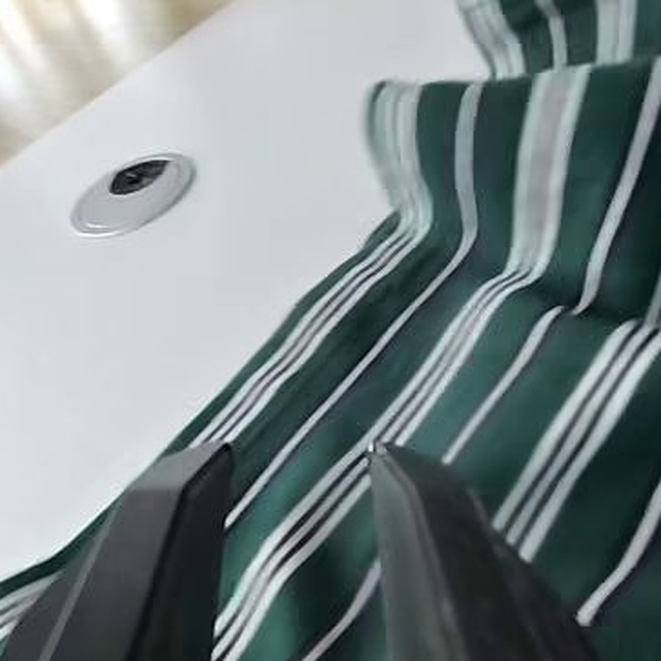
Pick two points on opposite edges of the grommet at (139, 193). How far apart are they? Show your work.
Physical size ≈ 6.1 cm
Edges: (71, 225), (193, 168)
Size in pixels = √((193 − 71)² + (225 − 168)²) = 135 px
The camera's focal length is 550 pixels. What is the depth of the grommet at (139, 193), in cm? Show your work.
Distance from the camera = focal length × physical size / size in pixels = 550 × 6.1 / 135 = 24.9 cm
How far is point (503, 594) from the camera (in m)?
0.062
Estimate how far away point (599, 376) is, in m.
0.125
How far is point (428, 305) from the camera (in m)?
0.156
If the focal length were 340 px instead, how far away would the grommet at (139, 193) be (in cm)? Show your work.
Distance from the camera = focal length × physical size / size in pixels = 340 × 6.1 / 135 = 15.4 cm
